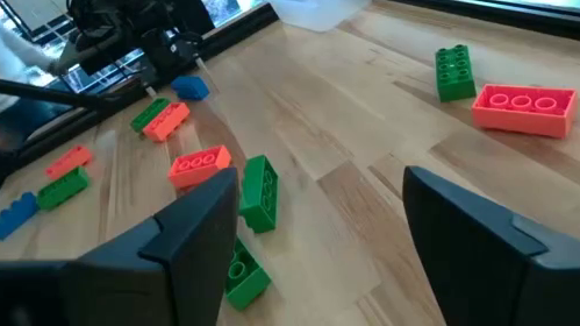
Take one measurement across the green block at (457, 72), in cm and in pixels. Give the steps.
Real size ≈ 3.0 cm
Edges: (436, 76), (470, 70)
Apparent size = √((470 − 436)² + (76 − 70)²) = 35 px
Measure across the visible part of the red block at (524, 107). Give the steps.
Real size ≈ 3.6 cm
Edges: (521, 132), (527, 88)
Apparent size = √((527 − 521)² + (132 − 88)²) = 44 px
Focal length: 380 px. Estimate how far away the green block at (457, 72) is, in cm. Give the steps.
Depth = focal length × real size / apparent size = 380 × 3.0 / 35 = 32.6 cm
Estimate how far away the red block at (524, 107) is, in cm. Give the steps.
Depth = focal length × real size / apparent size = 380 × 3.6 / 44 = 31.1 cm
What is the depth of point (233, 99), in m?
0.555
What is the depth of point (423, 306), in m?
0.223
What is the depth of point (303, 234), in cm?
30.2
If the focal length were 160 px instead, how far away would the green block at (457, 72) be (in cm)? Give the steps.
Depth = focal length × real size / apparent size = 160 × 3.0 / 35 = 13.7 cm
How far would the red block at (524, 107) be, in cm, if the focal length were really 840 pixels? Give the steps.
Depth = focal length × real size / apparent size = 840 × 3.6 / 44 = 68.7 cm
